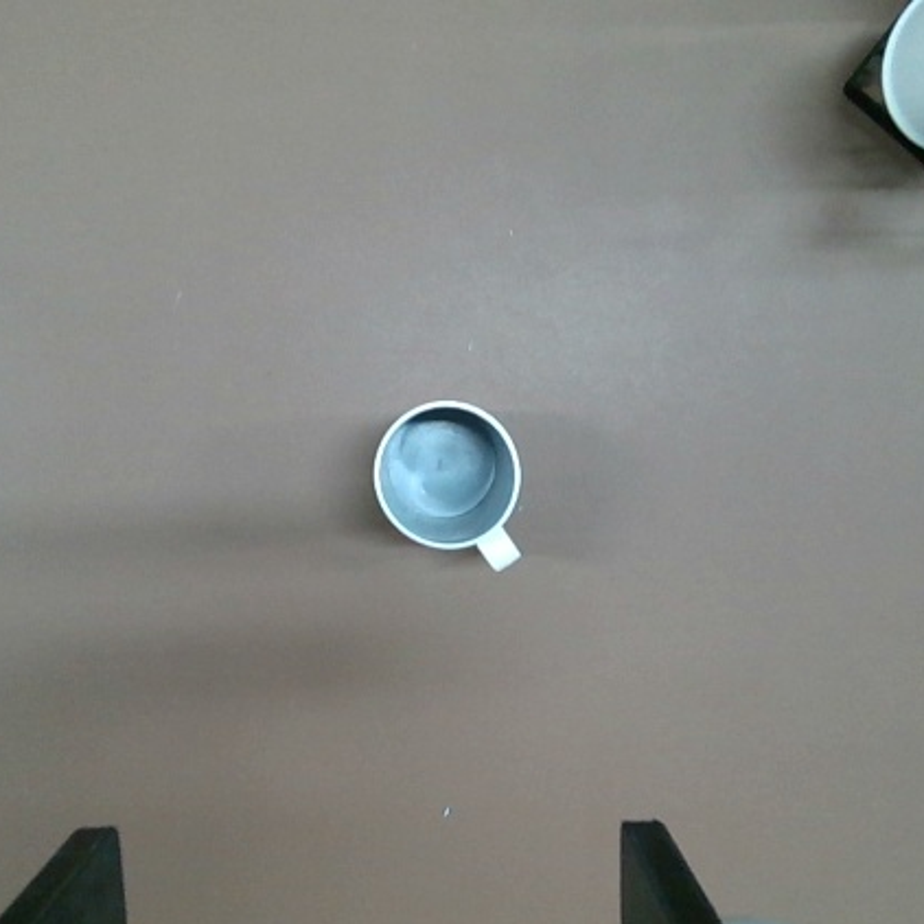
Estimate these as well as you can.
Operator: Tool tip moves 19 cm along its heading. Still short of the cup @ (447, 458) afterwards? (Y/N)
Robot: Y
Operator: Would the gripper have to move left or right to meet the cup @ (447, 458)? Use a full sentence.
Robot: To bring the tool in line with the cup @ (447, 458), nudge it right.
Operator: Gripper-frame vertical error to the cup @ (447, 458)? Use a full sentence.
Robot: In the gripper's frame, the vertical correction needed to align with the cup @ (447, 458) is 6.0 cm up.
